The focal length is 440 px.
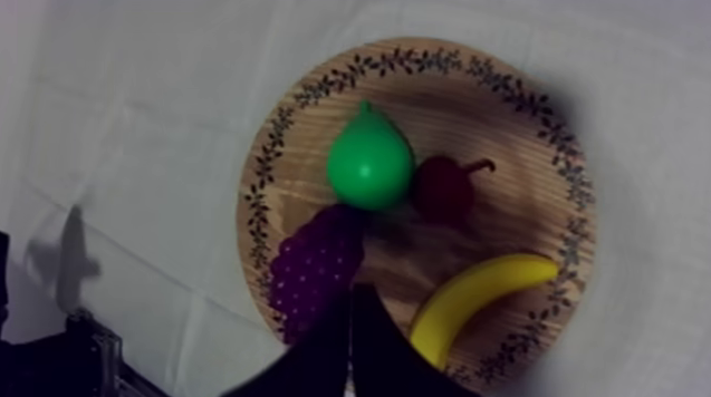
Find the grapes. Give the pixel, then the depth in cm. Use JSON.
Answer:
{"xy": [313, 268], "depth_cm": 32.9}

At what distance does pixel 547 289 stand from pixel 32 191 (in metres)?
0.722

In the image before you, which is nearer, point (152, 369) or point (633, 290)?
point (633, 290)

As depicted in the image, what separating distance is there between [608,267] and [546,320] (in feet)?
0.218

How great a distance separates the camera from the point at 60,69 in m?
0.536

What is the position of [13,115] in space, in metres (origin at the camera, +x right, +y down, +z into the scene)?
(-0.617, -0.151, 0.595)

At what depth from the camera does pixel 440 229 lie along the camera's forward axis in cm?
34.1

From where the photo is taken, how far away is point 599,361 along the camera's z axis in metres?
0.296

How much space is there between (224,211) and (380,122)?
189 mm

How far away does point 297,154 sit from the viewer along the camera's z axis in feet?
1.249

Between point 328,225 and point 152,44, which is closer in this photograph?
point 328,225

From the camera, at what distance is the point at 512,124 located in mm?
316

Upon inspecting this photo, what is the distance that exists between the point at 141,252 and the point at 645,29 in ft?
1.851

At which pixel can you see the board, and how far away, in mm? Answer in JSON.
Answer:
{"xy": [537, 112], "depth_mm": 307}

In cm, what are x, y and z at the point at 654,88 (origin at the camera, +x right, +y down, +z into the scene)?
(24.3, -9.0, 28.4)

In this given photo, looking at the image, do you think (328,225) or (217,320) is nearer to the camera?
(328,225)

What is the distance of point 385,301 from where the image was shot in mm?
355

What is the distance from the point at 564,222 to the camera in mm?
301

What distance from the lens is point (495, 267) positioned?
0.296 metres
